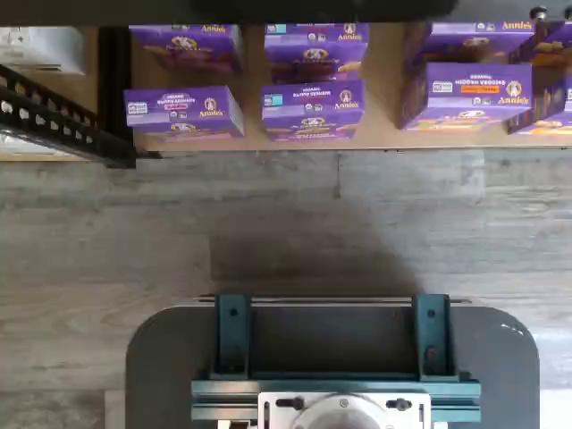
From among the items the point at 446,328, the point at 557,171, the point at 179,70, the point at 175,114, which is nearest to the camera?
the point at 446,328

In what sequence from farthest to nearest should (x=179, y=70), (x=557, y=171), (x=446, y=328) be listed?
(x=557, y=171), (x=179, y=70), (x=446, y=328)

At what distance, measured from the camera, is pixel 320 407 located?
57.9 cm

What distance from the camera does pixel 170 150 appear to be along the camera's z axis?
93.9 cm

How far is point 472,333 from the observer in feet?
2.16

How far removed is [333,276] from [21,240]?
585mm

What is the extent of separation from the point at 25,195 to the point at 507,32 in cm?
86.0

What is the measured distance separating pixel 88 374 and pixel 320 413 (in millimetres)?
601

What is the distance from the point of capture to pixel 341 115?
0.73 meters

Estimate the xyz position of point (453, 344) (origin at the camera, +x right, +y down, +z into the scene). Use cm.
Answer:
(18.0, 13.6, 61.1)

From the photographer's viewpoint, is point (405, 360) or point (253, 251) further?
point (253, 251)

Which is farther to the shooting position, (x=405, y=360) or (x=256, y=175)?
(x=256, y=175)

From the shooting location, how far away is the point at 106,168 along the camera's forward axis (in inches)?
39.75

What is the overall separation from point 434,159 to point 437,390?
1.656 feet

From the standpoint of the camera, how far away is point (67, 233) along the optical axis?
101.0 cm

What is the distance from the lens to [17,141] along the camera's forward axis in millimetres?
831

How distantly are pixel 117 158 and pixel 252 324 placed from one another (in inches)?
16.37

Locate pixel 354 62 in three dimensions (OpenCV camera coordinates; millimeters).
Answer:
(87, -232, 772)

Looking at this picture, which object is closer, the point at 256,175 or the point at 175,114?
the point at 175,114

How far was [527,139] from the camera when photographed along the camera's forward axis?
0.90 meters

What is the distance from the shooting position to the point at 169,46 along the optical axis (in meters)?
0.77

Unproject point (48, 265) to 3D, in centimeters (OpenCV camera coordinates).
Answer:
(-45.7, 7.7, 101.1)

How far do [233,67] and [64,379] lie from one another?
650mm
